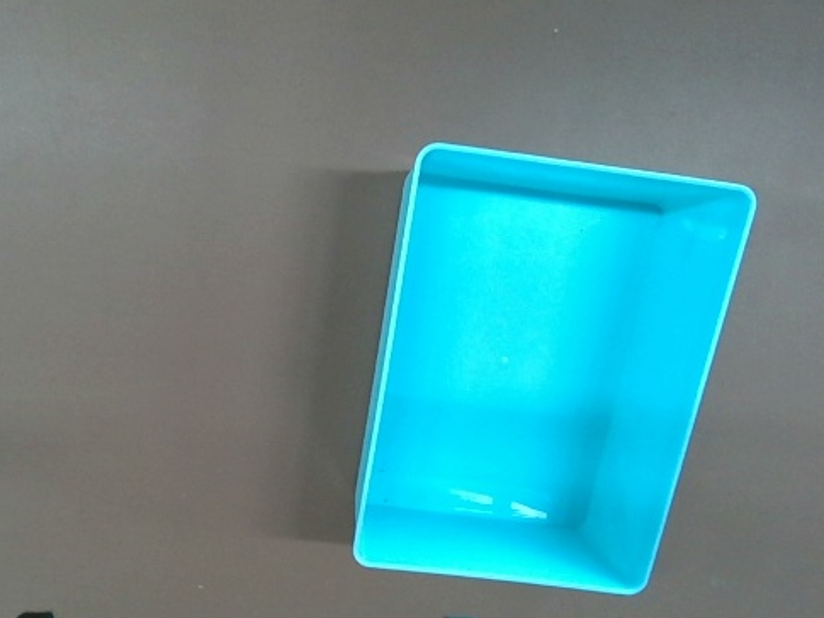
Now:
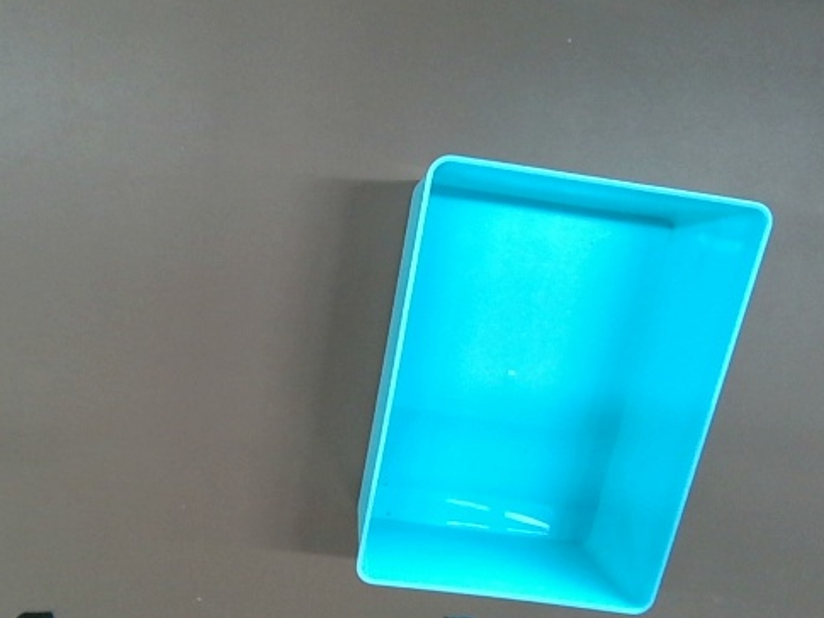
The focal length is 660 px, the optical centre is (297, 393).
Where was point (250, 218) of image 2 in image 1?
[245, 210]
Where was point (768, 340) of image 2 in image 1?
[758, 324]
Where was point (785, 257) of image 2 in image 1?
[773, 241]
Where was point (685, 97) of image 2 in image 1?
[671, 85]
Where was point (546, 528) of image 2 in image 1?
[543, 514]
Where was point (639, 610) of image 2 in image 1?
[633, 591]
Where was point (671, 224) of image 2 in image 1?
[660, 210]
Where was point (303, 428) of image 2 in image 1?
[300, 417]
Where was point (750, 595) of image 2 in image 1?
[745, 577]
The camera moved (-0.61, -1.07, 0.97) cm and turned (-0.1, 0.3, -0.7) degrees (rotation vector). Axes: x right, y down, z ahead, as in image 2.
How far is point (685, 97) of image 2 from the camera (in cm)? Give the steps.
Same point in image 1: (671, 85)
Lens distortion: small
Corrected for the turn = (671, 85) rotated by (0.1, -0.3, 0.7) degrees = (670, 89)
Shift in x = 670 − 685 = -15 px
Pixels from centre = 670 − 297 = 373 px
Depth = (focal length × move right − pixels from centre × move ahead) ÷ shift = (660 × (-0.61) − 373 × 0.97) ÷ (-15) = (-402.6 − 361.81) ÷ (-15) = -764.41 ÷ (-15) = 51.0 cm
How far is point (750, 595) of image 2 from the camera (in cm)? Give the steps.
Same point in image 1: (745, 577)
Lens distortion: small
Corrected for the turn = (745, 577) rotated by (0.1, -0.3, 0.7) degrees = (737, 581)
Shift in y = 581 − 595 = -14 px
Pixels from centre = 581 − 393 = 188 px
Depth = (focal length × move down − pixels from centre × move ahead) ÷ shift = (660 × (-1.07) − 188 × 0.97) ÷ (-14) = (-706.2 − 182.36) ÷ (-14) = -888.56 ÷ (-14) = 63.5 cm
